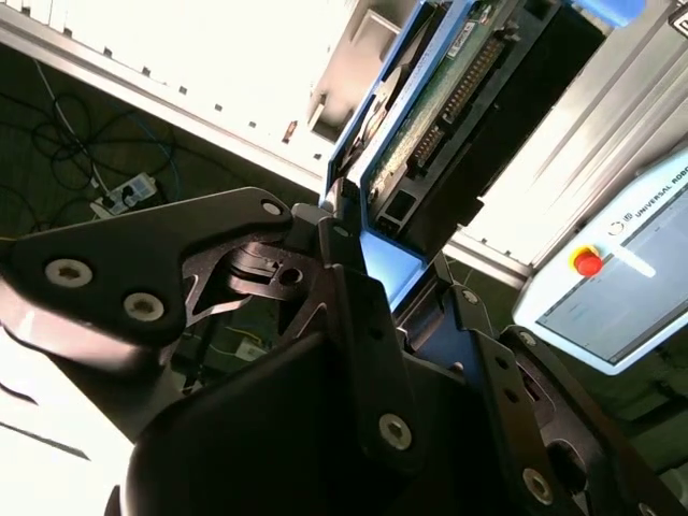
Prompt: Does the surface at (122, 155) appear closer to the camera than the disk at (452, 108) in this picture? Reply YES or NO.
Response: NO.

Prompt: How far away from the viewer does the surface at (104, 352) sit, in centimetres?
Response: 6.5 cm.

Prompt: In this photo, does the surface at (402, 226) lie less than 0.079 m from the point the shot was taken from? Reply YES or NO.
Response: NO.

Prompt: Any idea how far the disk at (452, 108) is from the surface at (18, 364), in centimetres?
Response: 11.6 cm.

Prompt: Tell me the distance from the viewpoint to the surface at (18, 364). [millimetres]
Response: 67 mm.

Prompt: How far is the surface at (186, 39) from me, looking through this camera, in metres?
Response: 0.423 m.

